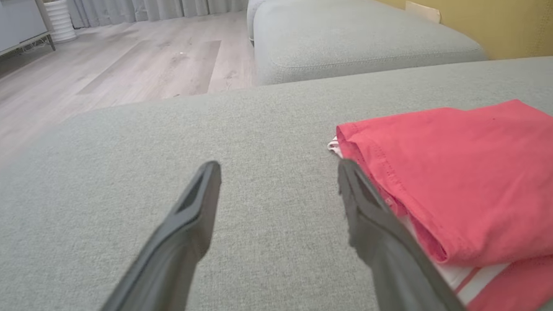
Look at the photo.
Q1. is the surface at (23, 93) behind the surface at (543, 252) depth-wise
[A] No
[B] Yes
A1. B

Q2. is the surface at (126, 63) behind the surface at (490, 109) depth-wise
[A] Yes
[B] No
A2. A

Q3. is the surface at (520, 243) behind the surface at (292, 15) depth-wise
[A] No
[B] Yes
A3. A

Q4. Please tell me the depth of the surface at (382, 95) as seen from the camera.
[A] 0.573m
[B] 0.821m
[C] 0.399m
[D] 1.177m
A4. C

